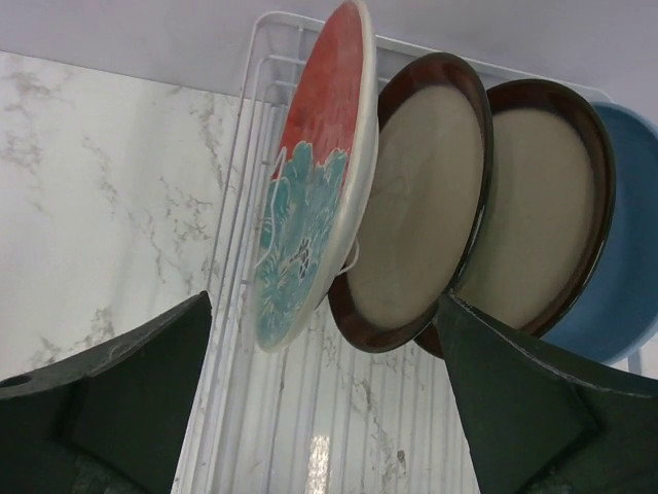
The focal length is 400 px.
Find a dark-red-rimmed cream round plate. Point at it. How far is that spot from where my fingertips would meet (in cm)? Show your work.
Where the fingertips would meet: at (321, 304), depth ≈ 14.9 cm
Dark-red-rimmed cream round plate: at (416, 234), depth ≈ 25.4 cm
Forward = object depth - fingertip depth = 25.4 - 14.9 = 10.5 cm
Right of the fingertips ≈ 5.9 cm
Down from the fingertips ≈ -2.9 cm
Distance = √(forward² + right² + down²) = √(10.5² + 5.9² + (-2.9)²) = 12.4 cm
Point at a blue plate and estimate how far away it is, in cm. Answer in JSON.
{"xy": [611, 321], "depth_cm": 25.9}
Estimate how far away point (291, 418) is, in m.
0.337
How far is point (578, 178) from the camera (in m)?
0.237
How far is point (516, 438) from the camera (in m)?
0.088
